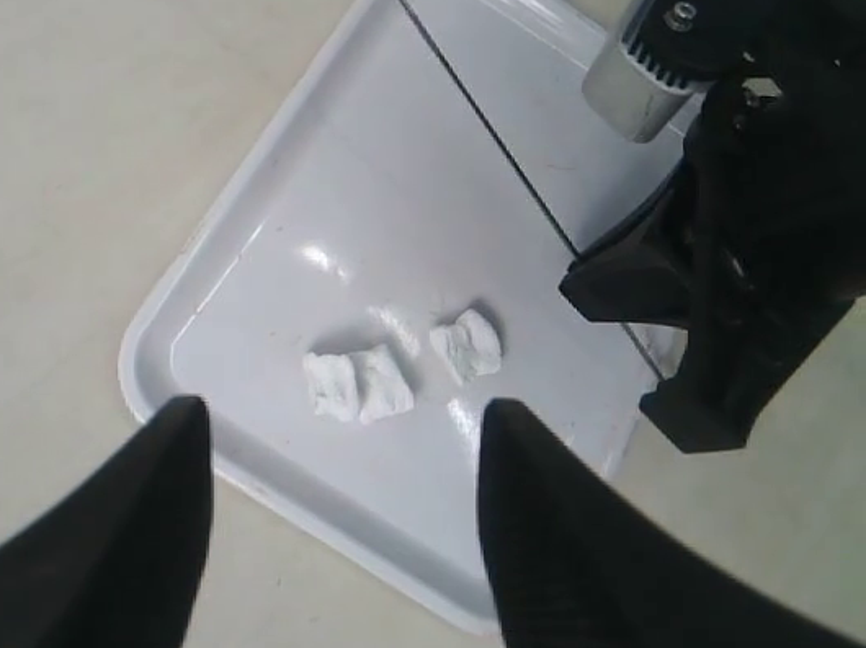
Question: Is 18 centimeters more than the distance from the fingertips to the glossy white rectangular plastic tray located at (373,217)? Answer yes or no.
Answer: no

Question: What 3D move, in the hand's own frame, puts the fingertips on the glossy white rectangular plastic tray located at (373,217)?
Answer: 1.2 centimeters to the right, 4.0 centimeters down, 22.4 centimeters forward

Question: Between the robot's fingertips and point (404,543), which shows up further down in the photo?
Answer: point (404,543)

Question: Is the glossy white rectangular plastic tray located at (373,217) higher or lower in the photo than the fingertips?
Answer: higher

